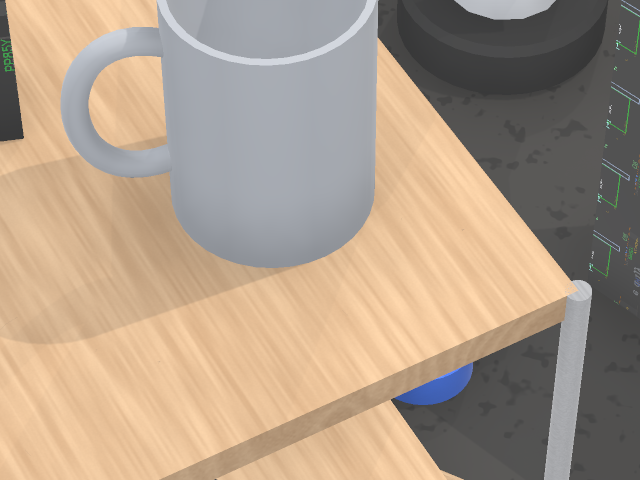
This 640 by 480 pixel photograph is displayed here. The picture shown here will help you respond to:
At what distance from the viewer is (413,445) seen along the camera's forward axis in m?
1.143

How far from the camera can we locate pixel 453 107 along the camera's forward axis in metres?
1.295

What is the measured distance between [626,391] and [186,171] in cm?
34.5

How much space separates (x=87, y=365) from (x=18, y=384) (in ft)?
0.082

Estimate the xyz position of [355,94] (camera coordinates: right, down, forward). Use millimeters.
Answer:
(12, -50, 877)

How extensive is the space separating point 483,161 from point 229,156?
0.405 m

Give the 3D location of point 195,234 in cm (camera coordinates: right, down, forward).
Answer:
(-4.5, -0.2, 93.0)

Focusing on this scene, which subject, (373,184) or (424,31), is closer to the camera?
(373,184)

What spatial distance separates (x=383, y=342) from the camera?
35.58 inches

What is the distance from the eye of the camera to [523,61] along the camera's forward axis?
1.277 meters

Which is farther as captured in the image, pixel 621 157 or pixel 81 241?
pixel 621 157

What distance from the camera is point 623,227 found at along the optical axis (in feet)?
3.843

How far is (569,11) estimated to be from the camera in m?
1.289

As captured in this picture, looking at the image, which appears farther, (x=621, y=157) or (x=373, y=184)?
(x=621, y=157)

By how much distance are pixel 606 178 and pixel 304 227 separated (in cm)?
28.2

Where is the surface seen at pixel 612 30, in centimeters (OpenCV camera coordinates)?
(15.2, -10.9, 132.9)

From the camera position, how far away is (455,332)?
90.7cm

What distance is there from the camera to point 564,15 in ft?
4.223

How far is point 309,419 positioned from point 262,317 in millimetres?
45

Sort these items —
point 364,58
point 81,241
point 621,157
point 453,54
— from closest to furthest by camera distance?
point 364,58 < point 81,241 < point 621,157 < point 453,54

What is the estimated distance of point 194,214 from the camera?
921mm

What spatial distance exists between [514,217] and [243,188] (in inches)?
4.31

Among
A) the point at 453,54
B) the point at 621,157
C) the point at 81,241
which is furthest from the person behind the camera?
the point at 453,54
